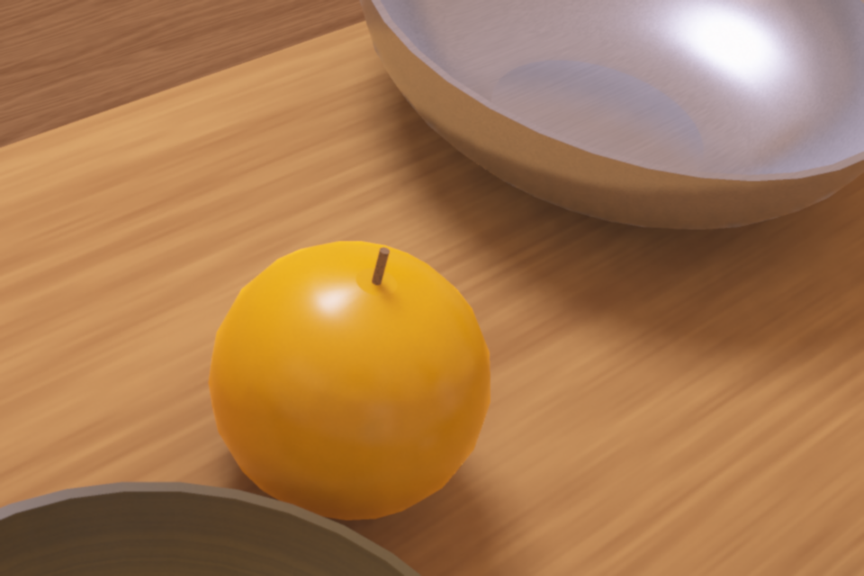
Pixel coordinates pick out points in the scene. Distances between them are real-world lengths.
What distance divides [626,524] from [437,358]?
0.09m

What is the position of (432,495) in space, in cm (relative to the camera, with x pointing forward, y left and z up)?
(47.2, 0.0, -5.6)

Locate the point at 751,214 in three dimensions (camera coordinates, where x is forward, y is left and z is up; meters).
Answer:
(0.544, -0.100, 0.023)

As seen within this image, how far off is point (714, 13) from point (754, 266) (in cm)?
12.9

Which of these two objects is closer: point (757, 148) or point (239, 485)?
point (239, 485)

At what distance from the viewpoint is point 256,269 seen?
0.53 metres

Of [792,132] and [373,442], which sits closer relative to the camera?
[373,442]

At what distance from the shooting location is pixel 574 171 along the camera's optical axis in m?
0.53

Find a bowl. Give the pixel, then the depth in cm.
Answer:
[641,100], 64.3 cm

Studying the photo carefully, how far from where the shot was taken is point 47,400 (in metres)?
0.47

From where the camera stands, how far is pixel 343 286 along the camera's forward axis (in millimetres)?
426

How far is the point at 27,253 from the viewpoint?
0.51m

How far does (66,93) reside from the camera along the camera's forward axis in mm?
1999

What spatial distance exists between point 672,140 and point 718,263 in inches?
2.49

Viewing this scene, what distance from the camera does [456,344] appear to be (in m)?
0.43

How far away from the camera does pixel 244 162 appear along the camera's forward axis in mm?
567

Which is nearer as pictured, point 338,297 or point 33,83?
point 338,297

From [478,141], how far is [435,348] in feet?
0.43
